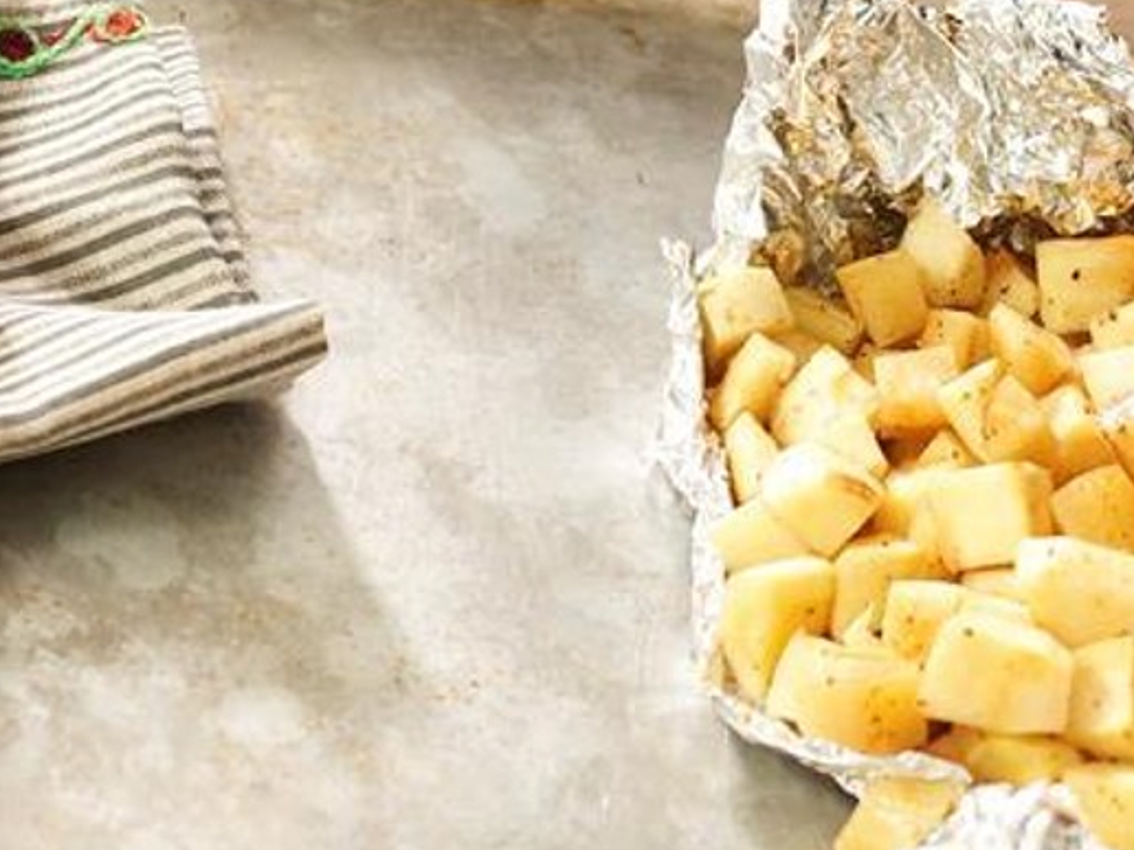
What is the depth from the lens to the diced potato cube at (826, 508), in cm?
89.8
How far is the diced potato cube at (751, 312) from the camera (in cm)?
94.7
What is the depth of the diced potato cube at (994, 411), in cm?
94.5
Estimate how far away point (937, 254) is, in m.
1.006
